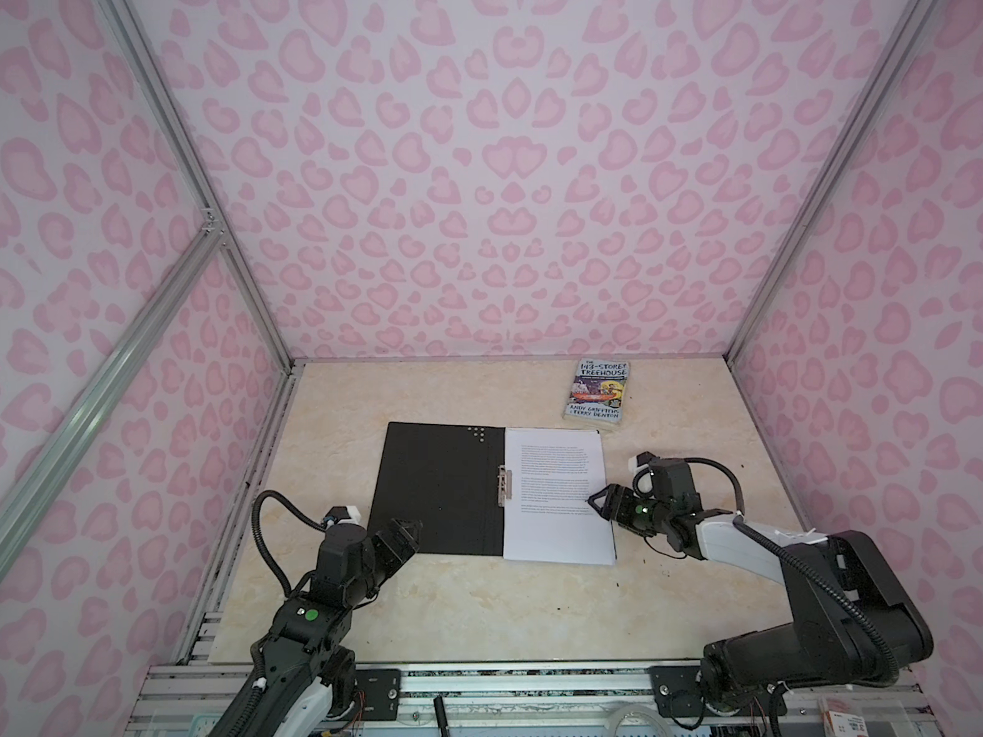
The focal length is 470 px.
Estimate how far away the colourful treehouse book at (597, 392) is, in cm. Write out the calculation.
Endpoints: (568, 385), (626, 399)
True size ≈ 13.9 cm
Size in pixels = √((626 − 568)² + (399 − 385)²) = 60 px
Distance from the camera = focal length × true size ÷ size in pixels = 470 × 13.9 ÷ 60 = 108.9 cm
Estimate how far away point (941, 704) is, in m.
0.720
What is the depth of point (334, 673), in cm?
64.0
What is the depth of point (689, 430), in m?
1.096
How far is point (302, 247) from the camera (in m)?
1.016
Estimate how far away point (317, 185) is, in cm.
91.7
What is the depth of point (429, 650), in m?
0.799
